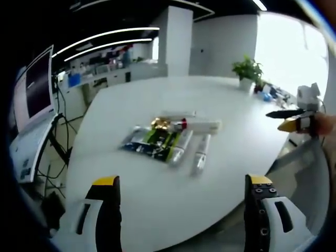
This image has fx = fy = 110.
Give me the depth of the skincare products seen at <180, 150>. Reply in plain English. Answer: About 25.8 cm from the camera.
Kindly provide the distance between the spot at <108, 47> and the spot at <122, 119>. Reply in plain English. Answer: About 523.6 cm apart.
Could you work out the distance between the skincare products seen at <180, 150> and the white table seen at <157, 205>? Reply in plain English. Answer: The distance is about 13.5 cm.
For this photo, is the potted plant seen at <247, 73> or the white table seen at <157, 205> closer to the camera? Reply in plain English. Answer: The white table.
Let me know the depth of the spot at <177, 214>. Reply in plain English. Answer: 16.0 cm, roughly.
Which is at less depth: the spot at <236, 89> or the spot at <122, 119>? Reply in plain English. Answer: the spot at <122, 119>
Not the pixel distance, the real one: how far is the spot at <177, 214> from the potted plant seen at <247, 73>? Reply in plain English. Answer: Approximately 112.9 cm.
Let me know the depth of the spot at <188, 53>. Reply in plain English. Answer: Maybe 246.3 cm.
